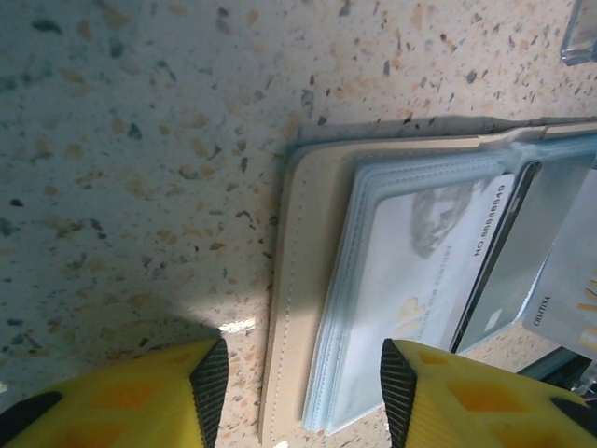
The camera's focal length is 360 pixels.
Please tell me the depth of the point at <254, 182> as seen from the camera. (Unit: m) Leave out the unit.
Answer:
0.075
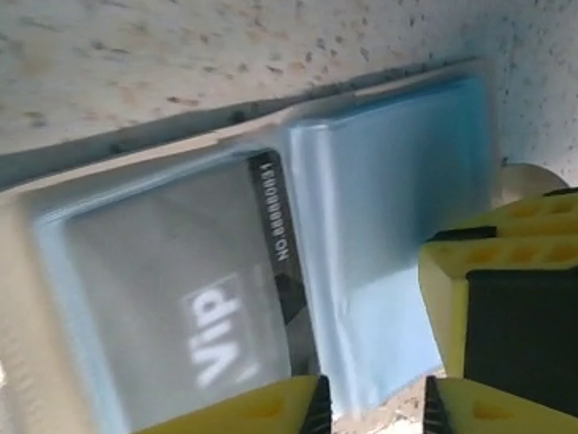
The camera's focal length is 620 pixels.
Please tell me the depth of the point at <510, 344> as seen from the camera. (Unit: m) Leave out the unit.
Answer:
0.141
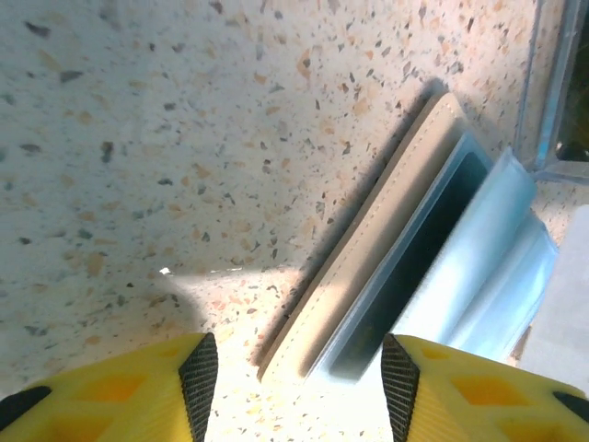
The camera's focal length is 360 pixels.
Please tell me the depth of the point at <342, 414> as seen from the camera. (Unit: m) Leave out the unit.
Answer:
0.149
